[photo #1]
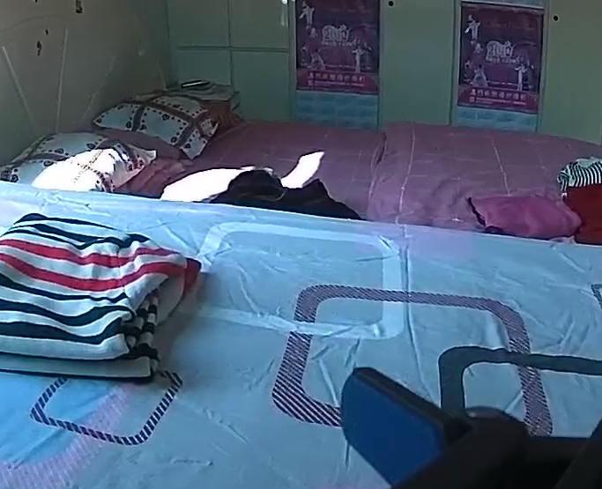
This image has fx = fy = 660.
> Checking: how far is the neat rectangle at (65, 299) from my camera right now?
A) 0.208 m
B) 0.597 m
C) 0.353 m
B)
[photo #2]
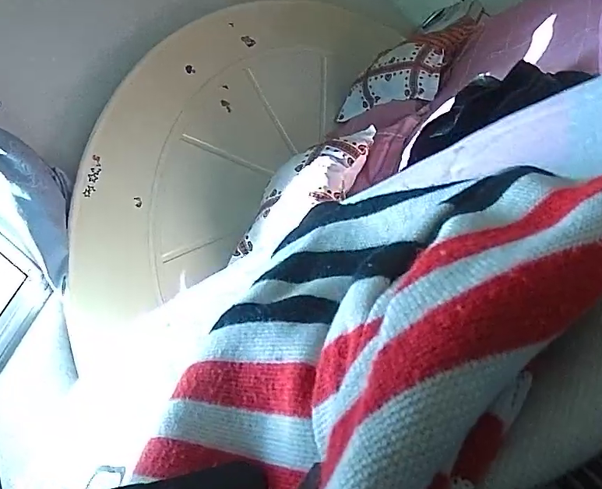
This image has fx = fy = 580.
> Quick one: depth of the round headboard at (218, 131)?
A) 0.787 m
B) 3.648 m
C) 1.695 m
C)
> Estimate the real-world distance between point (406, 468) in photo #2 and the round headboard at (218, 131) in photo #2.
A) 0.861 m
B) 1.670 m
B)
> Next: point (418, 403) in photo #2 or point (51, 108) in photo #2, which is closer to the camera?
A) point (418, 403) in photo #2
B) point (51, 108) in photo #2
A)
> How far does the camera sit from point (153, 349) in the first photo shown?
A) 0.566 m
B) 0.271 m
A)
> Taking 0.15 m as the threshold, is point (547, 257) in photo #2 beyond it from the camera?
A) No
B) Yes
A)
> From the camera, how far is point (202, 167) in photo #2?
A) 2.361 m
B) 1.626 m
B)
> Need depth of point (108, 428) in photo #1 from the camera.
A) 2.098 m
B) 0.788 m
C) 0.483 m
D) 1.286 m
C)
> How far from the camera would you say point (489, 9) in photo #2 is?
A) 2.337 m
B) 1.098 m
A)
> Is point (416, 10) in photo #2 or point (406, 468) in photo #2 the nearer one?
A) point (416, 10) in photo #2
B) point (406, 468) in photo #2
B)
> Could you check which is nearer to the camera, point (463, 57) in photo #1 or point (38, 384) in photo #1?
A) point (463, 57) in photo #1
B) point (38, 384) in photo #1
B)
